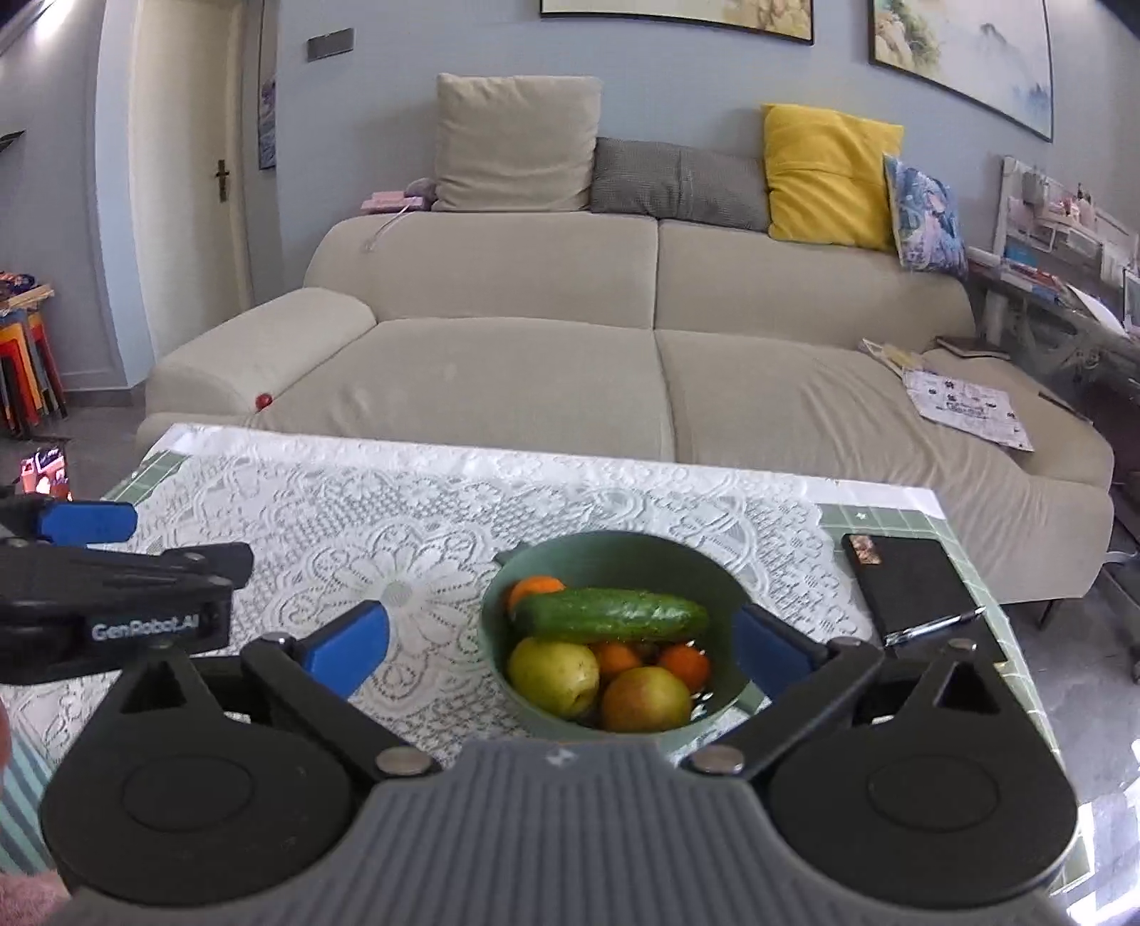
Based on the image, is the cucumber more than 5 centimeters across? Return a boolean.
false
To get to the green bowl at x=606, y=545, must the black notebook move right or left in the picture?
left
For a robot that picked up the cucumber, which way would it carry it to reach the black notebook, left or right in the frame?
right
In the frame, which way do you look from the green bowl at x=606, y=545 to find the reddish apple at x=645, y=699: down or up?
down
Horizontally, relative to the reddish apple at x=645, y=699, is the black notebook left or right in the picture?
right
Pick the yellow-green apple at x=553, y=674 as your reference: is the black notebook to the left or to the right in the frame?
right
